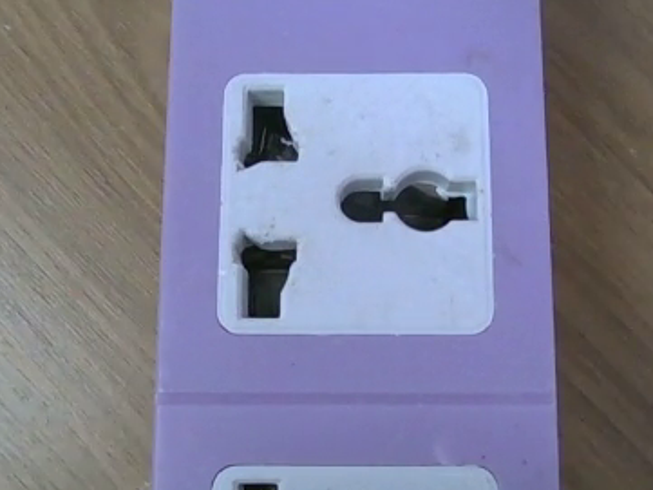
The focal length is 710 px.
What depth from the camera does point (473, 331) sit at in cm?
8.4

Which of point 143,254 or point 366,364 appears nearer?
point 366,364

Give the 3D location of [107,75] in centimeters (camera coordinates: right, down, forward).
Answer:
(-4.0, -3.1, 13.5)

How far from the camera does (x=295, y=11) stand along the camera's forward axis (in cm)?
9.5

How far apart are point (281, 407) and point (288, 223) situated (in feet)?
0.074

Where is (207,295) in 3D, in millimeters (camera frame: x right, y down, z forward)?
(-14, 6, 87)

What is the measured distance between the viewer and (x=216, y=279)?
0.286ft

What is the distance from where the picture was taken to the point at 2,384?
13.2 centimetres

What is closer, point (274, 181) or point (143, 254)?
point (274, 181)

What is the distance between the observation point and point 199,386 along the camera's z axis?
0.084 m

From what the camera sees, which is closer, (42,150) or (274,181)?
(274,181)

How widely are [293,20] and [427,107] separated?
21 mm

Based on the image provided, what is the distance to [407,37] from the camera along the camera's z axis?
94 millimetres

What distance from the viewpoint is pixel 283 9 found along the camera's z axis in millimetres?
95

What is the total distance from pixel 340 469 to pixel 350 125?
0.042 meters

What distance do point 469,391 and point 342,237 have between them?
0.079 feet

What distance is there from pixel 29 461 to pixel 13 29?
8.1cm

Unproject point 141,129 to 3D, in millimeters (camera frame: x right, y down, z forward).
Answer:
(-34, -21, 134)

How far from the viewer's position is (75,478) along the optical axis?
0.130 m

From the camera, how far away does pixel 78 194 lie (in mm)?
134
